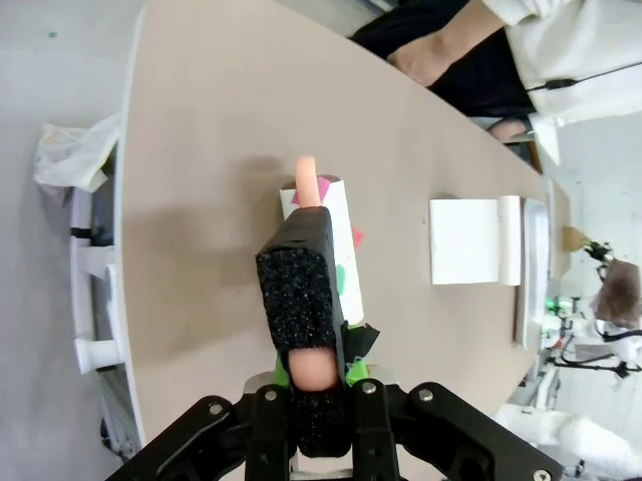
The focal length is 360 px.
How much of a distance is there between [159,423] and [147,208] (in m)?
0.128

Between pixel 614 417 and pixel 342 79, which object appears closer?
pixel 342 79

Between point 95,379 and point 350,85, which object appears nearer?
point 350,85

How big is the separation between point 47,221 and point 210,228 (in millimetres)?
870

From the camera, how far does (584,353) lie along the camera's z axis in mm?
1991

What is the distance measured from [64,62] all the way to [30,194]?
39.5cm

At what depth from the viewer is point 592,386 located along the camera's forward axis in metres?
2.996

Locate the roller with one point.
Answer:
(336, 235)

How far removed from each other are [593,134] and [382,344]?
388.7cm

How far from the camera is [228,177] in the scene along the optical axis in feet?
0.733

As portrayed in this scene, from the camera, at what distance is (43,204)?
74.8 cm

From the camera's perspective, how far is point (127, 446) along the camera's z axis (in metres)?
0.805

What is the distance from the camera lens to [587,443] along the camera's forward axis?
74.6 cm

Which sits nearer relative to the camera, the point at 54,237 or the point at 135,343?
the point at 135,343

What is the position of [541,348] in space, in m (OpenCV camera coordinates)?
(1.322, 0.555, 1.937)

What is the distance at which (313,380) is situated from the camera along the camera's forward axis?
10.5cm

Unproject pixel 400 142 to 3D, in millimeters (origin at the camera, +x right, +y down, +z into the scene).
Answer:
(78, -125, 370)

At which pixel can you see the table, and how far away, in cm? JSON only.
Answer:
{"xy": [210, 130], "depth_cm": 21.2}

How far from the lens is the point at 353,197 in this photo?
1.033ft
